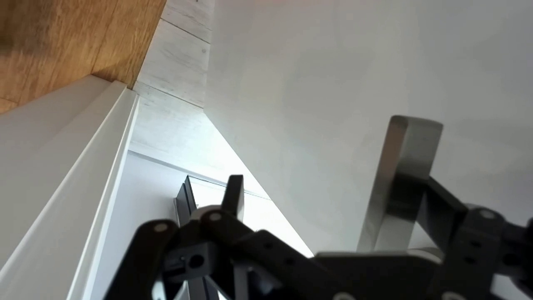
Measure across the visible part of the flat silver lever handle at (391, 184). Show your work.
Real size ≈ 2.1 cm
Edge pixels: (374, 180), (417, 192)
Size in pixels = √((417 - 374)² + (192 - 180)²) = 45 px
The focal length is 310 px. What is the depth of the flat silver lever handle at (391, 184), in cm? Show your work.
Depth = focal length × real size / size in pixels = 310 × 2.1 / 45 = 14.5 cm
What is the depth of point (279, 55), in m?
0.50
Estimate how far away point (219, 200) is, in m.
0.80
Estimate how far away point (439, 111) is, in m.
0.23
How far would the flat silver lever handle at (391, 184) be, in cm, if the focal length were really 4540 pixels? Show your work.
Depth = focal length × real size / size in pixels = 4540 × 2.1 / 45 = 211.9 cm
